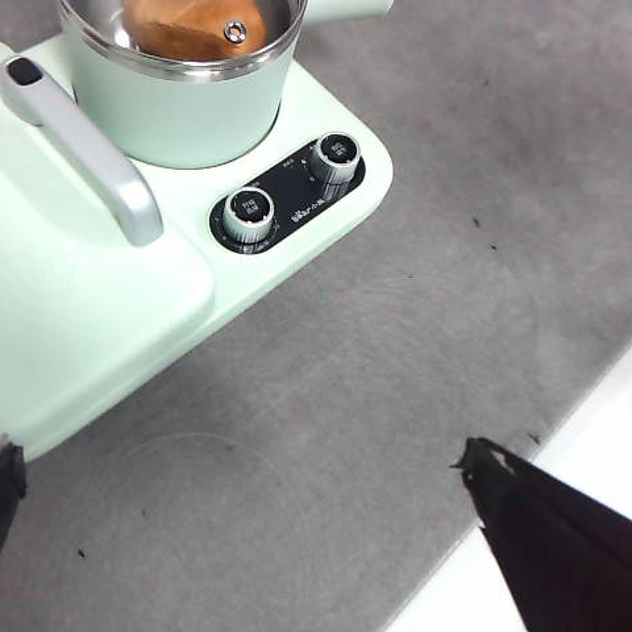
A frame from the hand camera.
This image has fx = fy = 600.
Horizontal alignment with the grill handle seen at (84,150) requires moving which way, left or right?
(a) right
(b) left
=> b
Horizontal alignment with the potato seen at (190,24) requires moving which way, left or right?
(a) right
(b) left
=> b
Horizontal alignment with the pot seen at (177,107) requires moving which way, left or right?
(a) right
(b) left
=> b
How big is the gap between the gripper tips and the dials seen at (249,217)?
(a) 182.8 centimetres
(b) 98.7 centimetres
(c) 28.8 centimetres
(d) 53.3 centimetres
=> c
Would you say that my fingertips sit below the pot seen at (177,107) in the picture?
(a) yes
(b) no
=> a
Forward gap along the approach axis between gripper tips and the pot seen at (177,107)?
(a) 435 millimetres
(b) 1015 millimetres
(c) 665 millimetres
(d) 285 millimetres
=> d
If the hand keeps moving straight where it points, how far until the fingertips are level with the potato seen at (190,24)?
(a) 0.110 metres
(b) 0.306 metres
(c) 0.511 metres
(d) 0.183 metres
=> b
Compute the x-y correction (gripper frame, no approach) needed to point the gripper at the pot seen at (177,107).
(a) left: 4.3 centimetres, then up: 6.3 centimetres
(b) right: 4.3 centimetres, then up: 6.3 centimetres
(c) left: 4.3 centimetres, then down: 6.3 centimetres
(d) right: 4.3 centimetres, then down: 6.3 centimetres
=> a
